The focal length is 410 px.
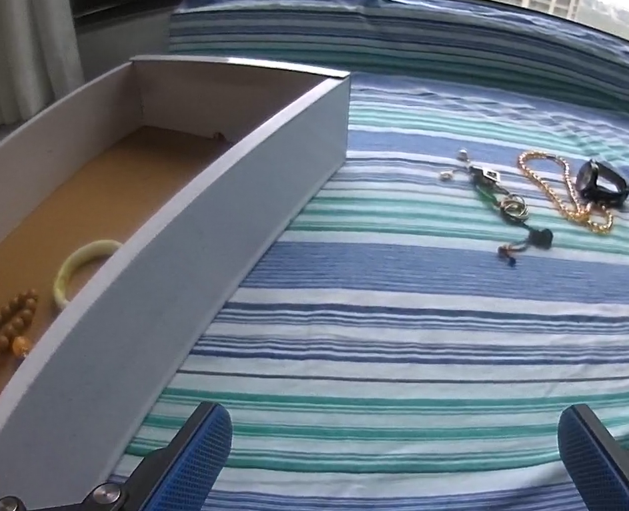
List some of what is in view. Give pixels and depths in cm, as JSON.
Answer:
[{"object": "striped bedsheet", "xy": [429, 331], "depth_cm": 27.8}, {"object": "white box", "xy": [182, 237], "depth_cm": 23.3}]

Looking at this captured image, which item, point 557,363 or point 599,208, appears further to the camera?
point 599,208

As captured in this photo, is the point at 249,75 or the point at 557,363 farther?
the point at 249,75

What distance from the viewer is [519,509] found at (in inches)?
7.13

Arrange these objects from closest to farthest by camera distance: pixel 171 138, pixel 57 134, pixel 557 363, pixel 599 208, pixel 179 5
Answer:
pixel 557 363 → pixel 599 208 → pixel 57 134 → pixel 171 138 → pixel 179 5

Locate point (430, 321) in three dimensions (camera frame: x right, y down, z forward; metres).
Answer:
(0.083, 0.047, 0.283)

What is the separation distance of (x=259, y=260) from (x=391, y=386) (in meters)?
0.15

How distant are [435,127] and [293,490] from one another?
452mm

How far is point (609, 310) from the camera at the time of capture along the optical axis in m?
0.28

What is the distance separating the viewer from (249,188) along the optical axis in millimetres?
285

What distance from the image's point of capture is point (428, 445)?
0.22 m

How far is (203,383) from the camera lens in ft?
0.84

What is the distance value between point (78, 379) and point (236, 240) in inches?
5.87

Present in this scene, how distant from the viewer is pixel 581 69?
0.57 meters

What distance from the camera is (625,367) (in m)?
0.24

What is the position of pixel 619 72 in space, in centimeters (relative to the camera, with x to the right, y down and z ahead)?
(53.9, -36.3, 55.4)

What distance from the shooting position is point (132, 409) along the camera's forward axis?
0.23 meters

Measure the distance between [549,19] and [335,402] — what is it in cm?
77.4
